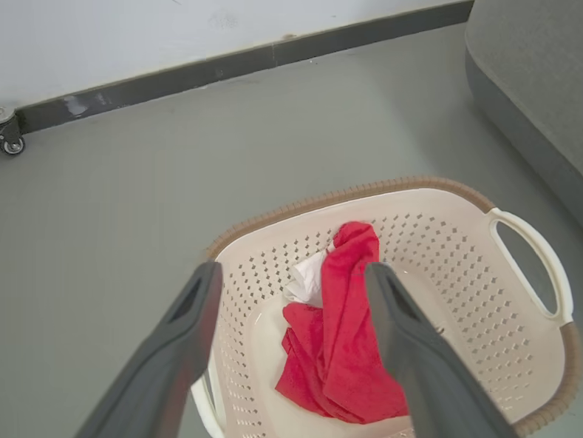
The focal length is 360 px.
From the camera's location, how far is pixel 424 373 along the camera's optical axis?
0.07 meters

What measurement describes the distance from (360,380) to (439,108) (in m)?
0.52

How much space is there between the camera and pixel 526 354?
0.31m

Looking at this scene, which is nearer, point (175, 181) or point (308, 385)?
point (308, 385)

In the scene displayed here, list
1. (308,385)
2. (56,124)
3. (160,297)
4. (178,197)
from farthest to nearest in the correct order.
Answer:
(56,124)
(178,197)
(160,297)
(308,385)

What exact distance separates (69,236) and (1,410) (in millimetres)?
243

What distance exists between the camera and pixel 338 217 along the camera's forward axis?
381 millimetres

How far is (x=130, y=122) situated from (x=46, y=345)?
0.40 m

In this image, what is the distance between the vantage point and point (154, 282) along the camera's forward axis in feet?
1.63

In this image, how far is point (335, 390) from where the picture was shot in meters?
0.35

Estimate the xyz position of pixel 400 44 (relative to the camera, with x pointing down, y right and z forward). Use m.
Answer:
(-0.364, 0.229, 0.767)

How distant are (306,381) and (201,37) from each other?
59.1 cm

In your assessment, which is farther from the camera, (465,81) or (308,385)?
(465,81)

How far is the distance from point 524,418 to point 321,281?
0.757ft

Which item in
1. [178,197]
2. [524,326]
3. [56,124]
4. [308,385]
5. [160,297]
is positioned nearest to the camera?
[524,326]

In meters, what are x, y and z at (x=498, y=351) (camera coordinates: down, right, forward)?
(0.136, 0.213, 0.350)

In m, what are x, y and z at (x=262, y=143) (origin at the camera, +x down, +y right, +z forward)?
(-0.127, -0.048, 0.628)

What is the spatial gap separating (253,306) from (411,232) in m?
0.21

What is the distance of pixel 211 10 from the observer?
62.6cm

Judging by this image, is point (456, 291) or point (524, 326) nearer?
point (524, 326)

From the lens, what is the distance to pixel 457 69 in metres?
0.72

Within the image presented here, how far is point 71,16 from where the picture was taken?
0.56m

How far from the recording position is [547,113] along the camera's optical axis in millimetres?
440
